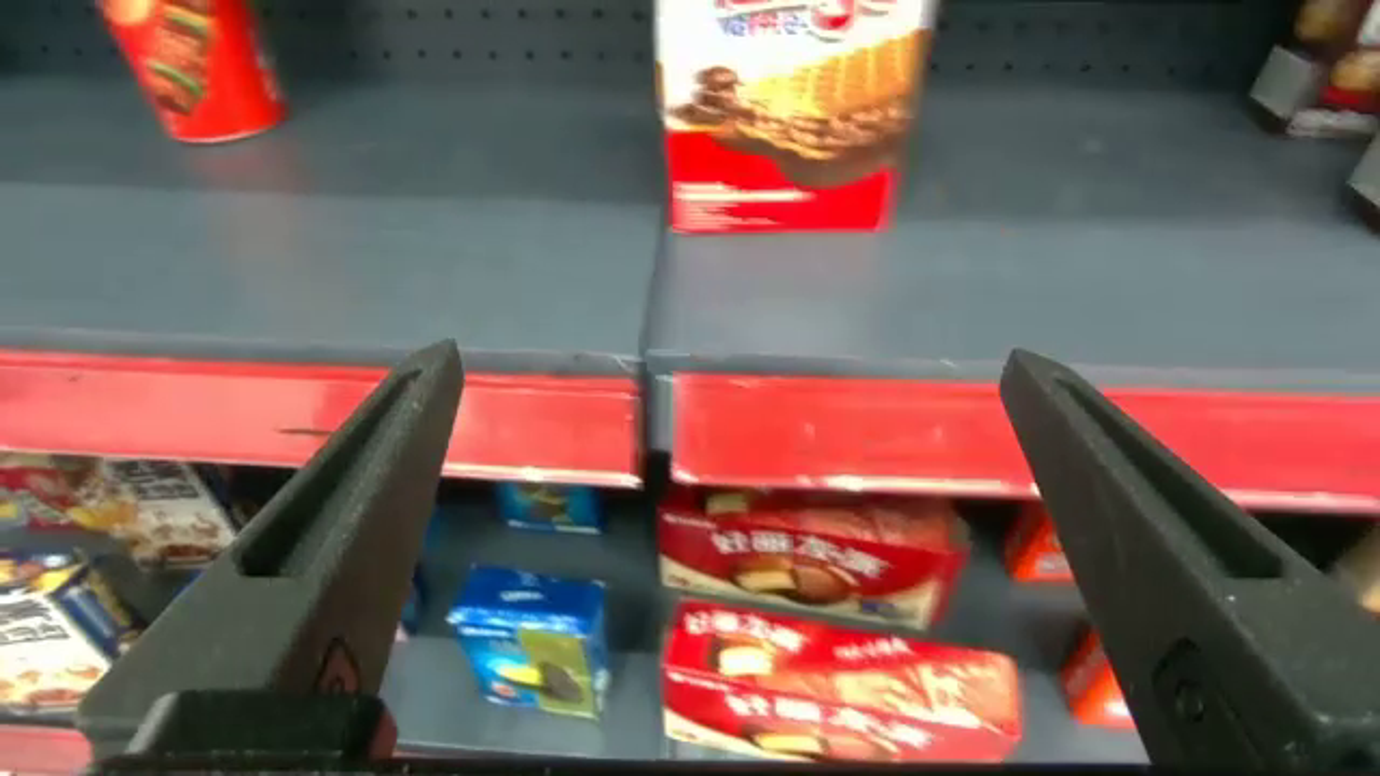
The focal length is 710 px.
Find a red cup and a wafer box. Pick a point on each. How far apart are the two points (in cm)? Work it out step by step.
Red cup: at (188, 42), depth ≈ 37.1 cm
Wafer box: at (788, 74), depth ≈ 29.2 cm
Offset in the image plane ≈ 31.2 cm
Depth offset = 37.1 - 29.2 = 7.9 cm
Total distance = √(offset in the image plane² + depth offset²) = √(31.2² + 7.9²) = 32.2 cm
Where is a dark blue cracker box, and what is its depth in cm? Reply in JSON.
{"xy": [525, 617], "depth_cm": 46.6}
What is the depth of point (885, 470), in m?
0.276
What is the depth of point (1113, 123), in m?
0.425
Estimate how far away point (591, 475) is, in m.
0.277
